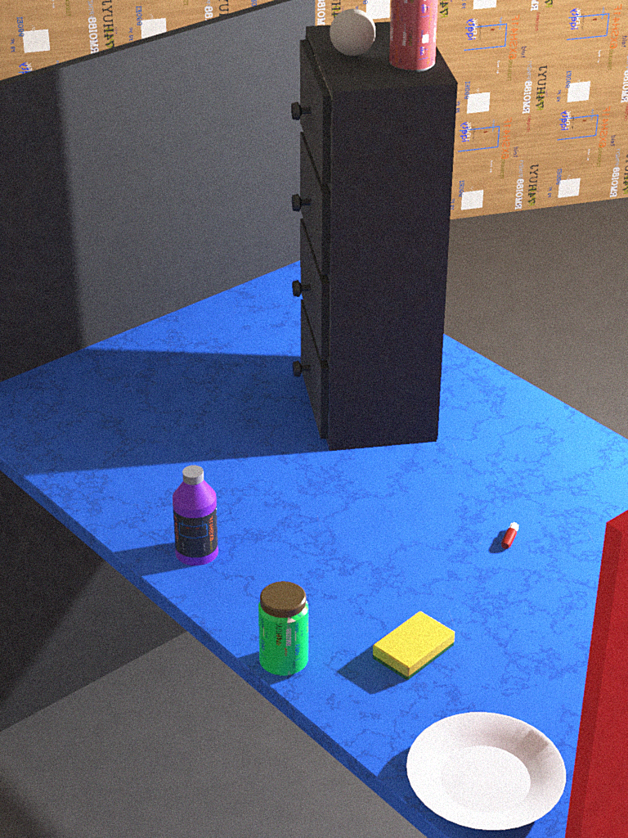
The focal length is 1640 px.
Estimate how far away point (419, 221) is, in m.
2.433
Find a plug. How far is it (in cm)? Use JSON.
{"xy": [509, 536], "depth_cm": 244.2}
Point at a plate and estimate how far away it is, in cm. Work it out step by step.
Location: (486, 771)
Edges: (407, 770), (565, 770)
Size in the image = 565 - 407 = 158 px
True size ≈ 19.7 cm
Depth = focal length * true size / size in the image = 1640 * 19.7 / 158 = 204.5 cm
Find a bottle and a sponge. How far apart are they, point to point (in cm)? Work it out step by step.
Bottle: pixel (195, 519), depth ≈ 235.7 cm
Sponge: pixel (413, 645), depth ≈ 222.8 cm
Gap in the image plane ≈ 34.7 cm
Depth gap = 235.7 - 222.8 = 12.9 cm
Straight-line distance = sqrt(gap in the image plane^2 + depth gap^2) = sqrt(34.7^2 + 12.9^2) = 37.0 cm
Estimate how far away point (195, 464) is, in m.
2.614
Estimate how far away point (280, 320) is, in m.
2.982
